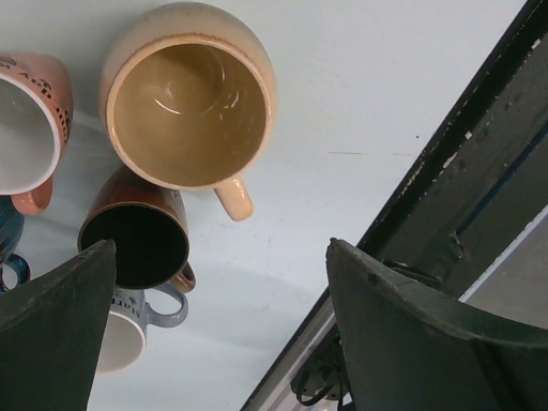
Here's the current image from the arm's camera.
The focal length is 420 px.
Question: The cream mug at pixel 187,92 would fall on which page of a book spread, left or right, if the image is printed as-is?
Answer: Left.

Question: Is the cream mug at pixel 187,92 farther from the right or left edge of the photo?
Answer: Right.

